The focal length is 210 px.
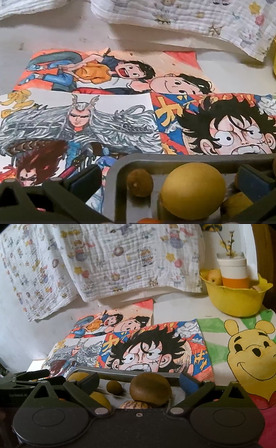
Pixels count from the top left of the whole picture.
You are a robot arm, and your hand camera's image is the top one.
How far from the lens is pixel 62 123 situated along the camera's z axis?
277mm

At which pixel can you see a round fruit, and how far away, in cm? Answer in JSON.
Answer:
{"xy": [193, 191], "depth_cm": 17.0}

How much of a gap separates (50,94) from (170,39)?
27.1 cm

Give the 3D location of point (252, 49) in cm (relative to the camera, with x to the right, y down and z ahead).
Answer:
(25.7, -14.7, 42.2)

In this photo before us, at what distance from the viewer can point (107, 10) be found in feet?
1.08

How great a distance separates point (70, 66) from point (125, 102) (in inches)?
5.90

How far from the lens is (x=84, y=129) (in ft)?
0.91

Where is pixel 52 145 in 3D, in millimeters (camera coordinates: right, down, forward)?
(-105, 40, 242)

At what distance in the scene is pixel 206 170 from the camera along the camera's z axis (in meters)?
0.18

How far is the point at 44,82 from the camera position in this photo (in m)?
0.34

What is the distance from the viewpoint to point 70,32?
418mm

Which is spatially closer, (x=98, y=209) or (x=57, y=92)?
(x=98, y=209)

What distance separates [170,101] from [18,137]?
0.23 meters

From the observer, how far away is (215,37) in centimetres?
43.3

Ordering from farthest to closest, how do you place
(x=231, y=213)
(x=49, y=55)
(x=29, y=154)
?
(x=49, y=55), (x=29, y=154), (x=231, y=213)

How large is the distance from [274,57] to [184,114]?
0.33 m

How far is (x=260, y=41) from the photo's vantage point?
0.41m

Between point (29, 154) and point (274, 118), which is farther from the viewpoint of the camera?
point (274, 118)
